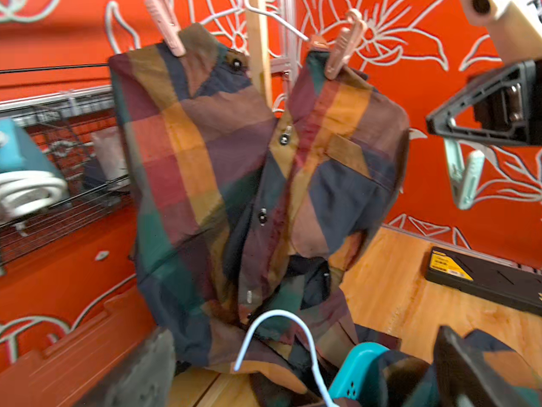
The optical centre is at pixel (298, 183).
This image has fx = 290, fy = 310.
Using camera axes x right, y down, z forward, what displacement in inches would take the gripper's fingertips to the pink clothespin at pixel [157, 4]?

[-6.2, -8.7, 8.1]

